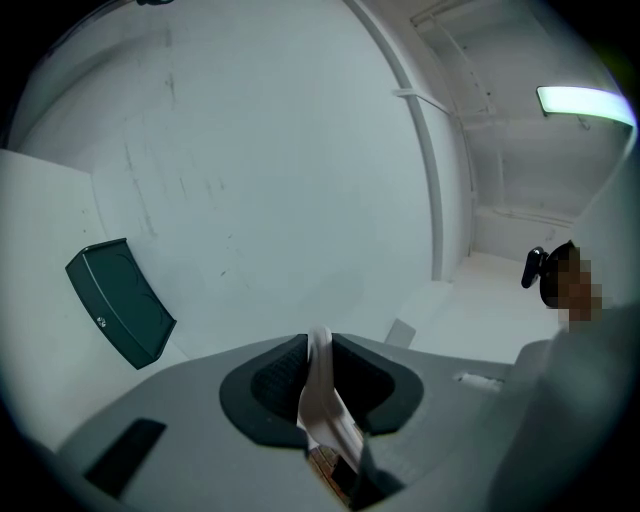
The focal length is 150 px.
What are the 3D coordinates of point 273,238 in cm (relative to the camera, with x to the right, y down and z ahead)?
(-13.6, -5.7, 43.2)

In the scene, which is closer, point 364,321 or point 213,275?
point 213,275

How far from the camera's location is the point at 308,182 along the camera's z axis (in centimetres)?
44.8

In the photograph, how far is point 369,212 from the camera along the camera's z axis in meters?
0.596

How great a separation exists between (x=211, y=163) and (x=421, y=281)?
4.270 ft

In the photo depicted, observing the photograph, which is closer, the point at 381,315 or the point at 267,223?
the point at 267,223

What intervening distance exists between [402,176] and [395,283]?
581 millimetres

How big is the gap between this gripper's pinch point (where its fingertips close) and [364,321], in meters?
0.709

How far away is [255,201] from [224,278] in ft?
0.762

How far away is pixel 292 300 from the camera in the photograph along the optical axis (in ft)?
1.642

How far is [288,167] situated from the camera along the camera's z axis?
40.8cm

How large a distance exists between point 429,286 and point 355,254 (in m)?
0.862

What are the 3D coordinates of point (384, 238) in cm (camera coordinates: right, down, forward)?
(30.3, -9.1, 67.3)

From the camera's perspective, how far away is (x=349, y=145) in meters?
0.489

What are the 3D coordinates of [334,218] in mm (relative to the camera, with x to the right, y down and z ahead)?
(52, -139, 519)

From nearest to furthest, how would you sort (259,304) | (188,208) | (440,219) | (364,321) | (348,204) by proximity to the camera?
(188,208), (259,304), (348,204), (364,321), (440,219)

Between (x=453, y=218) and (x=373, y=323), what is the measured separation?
108.5 centimetres

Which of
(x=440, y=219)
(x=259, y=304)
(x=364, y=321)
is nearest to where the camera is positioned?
(x=259, y=304)

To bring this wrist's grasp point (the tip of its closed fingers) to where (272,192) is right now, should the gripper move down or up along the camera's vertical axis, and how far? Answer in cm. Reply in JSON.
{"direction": "up", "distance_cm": 24.1}

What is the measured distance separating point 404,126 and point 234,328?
1242 mm

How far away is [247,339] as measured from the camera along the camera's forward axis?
444 millimetres

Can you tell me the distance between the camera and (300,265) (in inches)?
19.29

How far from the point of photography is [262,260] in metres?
0.427

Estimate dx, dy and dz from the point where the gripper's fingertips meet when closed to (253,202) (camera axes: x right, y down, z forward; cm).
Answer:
(-19.0, -20.7, 27.4)

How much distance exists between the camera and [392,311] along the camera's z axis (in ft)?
2.786

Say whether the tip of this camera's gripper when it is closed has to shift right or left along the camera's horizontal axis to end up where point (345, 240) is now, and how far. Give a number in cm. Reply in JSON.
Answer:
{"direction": "right", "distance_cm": 8.9}

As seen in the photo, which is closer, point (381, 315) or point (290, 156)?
point (290, 156)
